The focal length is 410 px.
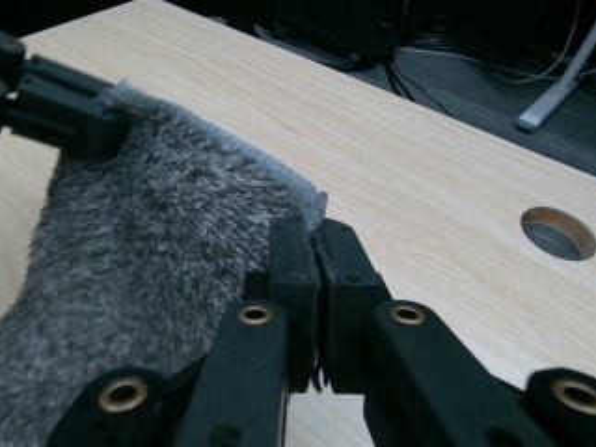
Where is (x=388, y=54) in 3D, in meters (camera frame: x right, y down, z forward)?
(0.403, -0.758, 1.842)

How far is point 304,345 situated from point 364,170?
26.6cm

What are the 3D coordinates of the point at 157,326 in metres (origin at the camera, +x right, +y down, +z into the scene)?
(-0.050, 0.036, 0.140)

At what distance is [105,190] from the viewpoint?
0.157m

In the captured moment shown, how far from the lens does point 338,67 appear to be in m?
1.723

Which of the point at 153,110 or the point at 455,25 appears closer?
the point at 153,110

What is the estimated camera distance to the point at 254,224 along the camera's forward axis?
0.122m

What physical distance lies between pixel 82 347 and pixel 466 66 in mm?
2065

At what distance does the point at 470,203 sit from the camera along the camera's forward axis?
12.33 inches

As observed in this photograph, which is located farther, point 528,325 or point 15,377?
point 528,325

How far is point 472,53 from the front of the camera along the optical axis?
1.916m

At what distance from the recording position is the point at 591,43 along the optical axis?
1.591m

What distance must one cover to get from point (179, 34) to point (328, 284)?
479 millimetres

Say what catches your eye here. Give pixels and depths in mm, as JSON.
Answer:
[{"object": "towel", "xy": [149, 270], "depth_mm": 147}]

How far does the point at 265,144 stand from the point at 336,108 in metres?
0.088

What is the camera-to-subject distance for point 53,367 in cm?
15.5

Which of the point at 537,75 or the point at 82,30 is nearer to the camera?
the point at 82,30

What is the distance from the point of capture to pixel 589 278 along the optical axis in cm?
27.5
